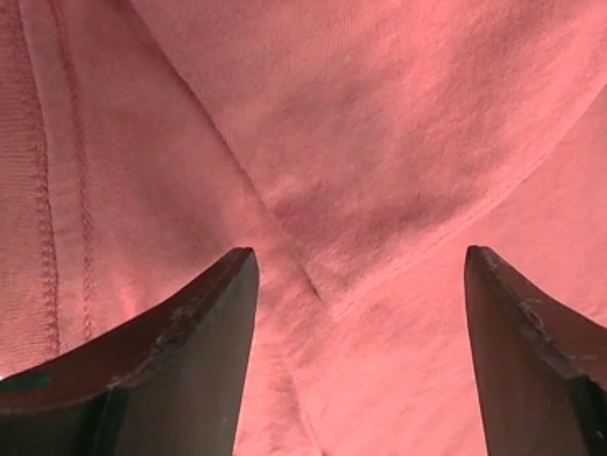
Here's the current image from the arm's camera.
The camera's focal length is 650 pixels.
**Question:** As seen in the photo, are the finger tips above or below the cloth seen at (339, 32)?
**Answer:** Below

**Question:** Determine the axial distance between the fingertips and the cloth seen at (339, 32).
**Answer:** Roughly 1.3 in

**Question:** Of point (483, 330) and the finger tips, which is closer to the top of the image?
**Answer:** The finger tips

